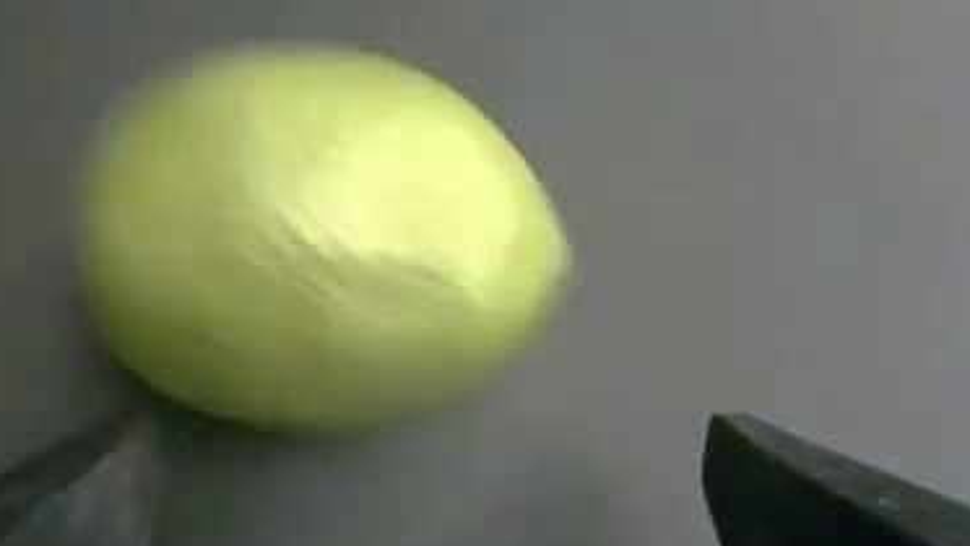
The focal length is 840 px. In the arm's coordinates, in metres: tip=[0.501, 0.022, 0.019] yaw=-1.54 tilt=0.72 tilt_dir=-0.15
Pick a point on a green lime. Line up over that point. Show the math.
Green lime: pixel (318, 232)
Where the gripper would land: (416, 467)
Error right in the image ≈ -0.019 m
Error up in the image ≈ 0.018 m
Image right, in the arm's axes = (cos(yaw), sin(yaw)) = (cos(-1.54), sin(-1.54)) = (0.031, -1.000)
Image up, in the arm's axes = (-sin(yaw), cos(yaw)) = (1.000, 0.031)
Move = error right * image right + error up * image up = -0.019 * (0.031, -1.000) + 0.018 * (1.000, 0.031) = (0.017, 0.020) m
New position = tip + move = (0.501, 0.022) + (0.017, 0.020) = (0.518, 0.042) m
Distance to move = sqrt(0.017^2 + 0.020^2) = 0.026 m
Lined up before the move (within 0.02 m)? 0.026 >= 0.02, so no
